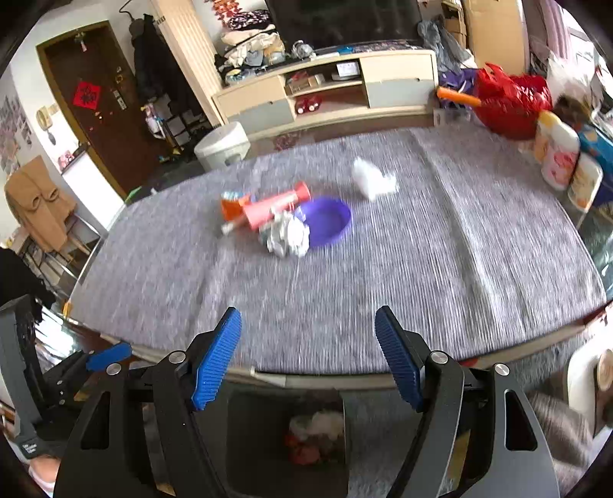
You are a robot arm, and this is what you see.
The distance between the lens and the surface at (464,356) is 15 cm.
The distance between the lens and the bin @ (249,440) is 42 cm.
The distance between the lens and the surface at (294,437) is 41 cm.
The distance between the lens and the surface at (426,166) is 30 cm.
